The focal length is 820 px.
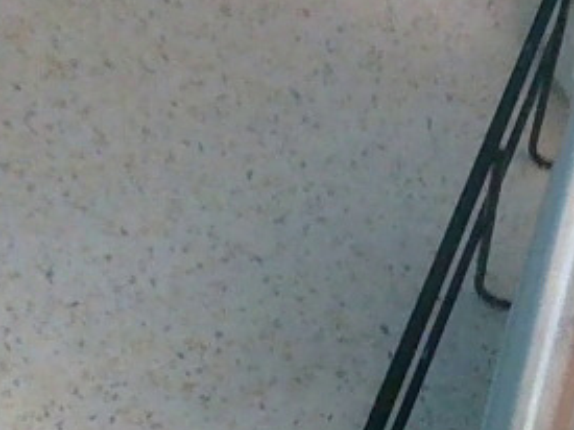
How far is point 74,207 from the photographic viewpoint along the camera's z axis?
0.363 meters

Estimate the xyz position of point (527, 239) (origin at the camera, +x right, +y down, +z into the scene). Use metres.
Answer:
(0.107, 0.010, 0.353)

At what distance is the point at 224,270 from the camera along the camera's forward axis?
35.1cm

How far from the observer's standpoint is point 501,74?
392 millimetres

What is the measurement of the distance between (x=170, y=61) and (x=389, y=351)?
168 millimetres

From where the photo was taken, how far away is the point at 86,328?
0.341 m

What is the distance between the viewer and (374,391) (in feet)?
1.076

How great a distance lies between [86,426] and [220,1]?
20.6 centimetres

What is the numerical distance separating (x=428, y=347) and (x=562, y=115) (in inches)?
5.28

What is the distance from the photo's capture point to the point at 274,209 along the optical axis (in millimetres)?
362

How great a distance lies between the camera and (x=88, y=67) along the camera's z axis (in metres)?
0.392

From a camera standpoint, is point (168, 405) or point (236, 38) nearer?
point (168, 405)

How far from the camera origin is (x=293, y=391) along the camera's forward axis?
329 millimetres

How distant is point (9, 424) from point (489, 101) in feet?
0.819

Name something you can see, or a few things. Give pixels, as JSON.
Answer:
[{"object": "pale plate", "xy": [572, 209]}]

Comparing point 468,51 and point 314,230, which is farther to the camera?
point 468,51

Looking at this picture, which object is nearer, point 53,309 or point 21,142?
point 53,309

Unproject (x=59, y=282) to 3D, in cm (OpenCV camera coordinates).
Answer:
(-9.0, 2.8, 34.9)
